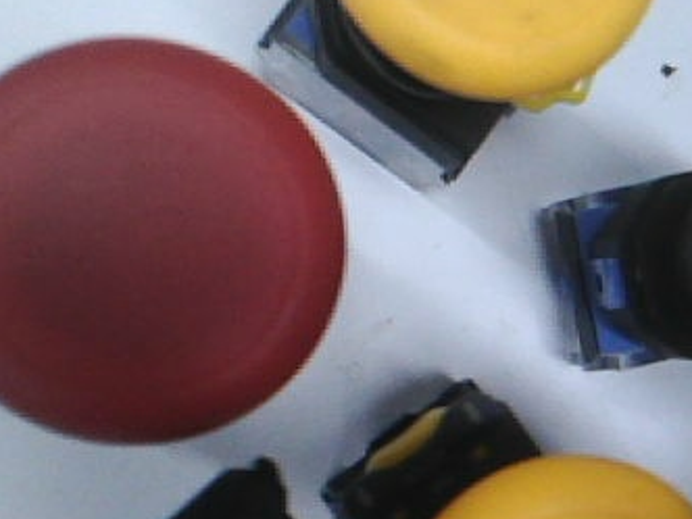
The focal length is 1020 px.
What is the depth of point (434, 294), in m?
0.18
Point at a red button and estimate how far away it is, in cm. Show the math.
Location: (128, 236)
Edge pixels: (129, 40), (129, 440)
Apparent size = 440 - 40 = 400 px
Real size ≈ 3.8 cm
Depth = focal length × real size / apparent size = 1020 × 3.8 / 400 = 9.7 cm
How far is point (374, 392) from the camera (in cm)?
17.6
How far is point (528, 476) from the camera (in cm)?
10.8
